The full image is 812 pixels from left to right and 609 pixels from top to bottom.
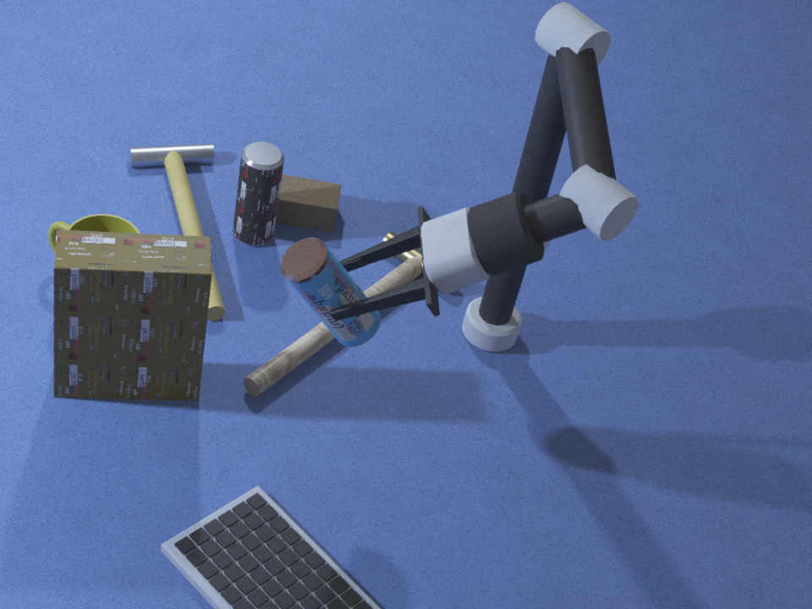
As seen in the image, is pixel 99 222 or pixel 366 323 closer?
pixel 366 323

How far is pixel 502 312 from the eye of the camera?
1.767 m

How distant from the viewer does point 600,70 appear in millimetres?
2283

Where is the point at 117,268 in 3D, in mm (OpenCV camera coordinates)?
(-299, -37, 1507)

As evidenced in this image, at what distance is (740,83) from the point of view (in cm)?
232.4

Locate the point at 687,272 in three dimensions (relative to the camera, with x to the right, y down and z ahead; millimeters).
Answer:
(380, -43, 1968)

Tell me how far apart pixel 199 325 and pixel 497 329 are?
1.286ft

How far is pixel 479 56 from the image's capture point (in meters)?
2.254

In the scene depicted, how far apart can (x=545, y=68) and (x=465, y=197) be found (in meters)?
0.485

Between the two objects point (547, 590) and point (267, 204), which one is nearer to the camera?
point (547, 590)

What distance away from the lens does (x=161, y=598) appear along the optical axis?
4.818 ft

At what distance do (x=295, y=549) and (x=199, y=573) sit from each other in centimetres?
10.4

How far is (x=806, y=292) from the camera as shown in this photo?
78.01 inches

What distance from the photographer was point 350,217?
1933 millimetres

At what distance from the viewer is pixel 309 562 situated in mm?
1510

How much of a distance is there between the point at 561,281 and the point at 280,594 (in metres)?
0.635

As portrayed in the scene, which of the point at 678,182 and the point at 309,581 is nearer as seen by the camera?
the point at 309,581
